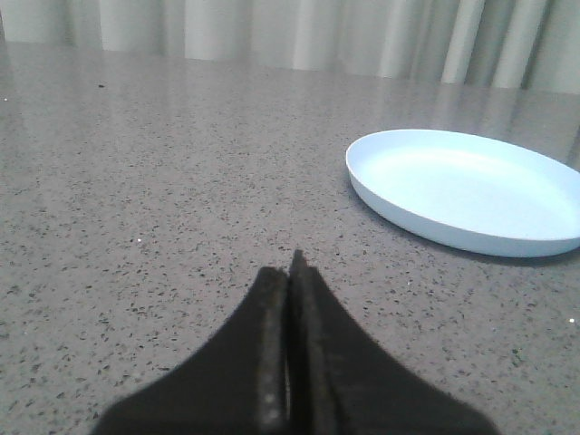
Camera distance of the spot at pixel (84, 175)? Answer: roughly 320 mm
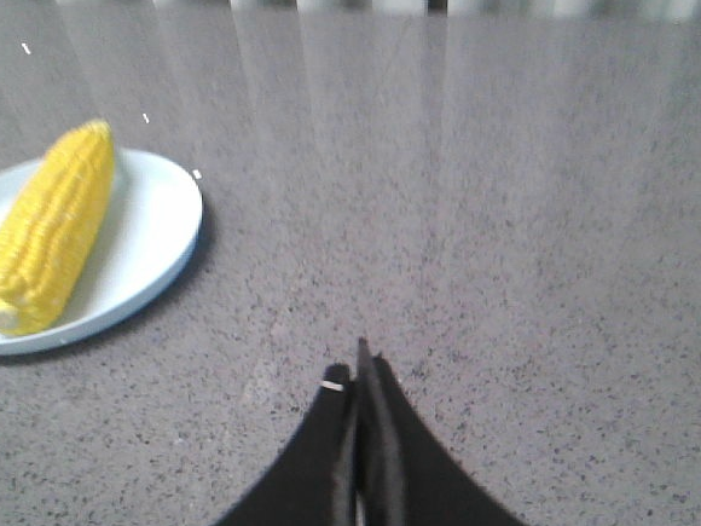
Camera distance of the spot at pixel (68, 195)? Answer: roughly 358 mm
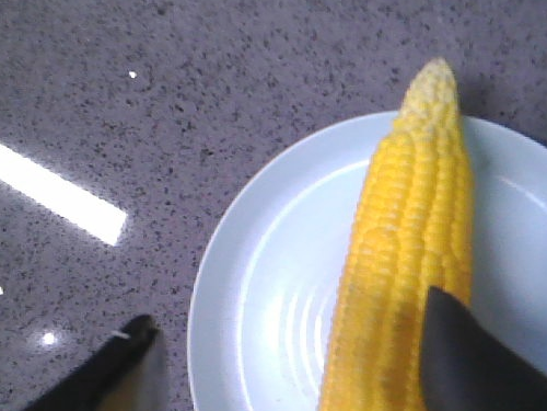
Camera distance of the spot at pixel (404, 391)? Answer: roughly 173 mm
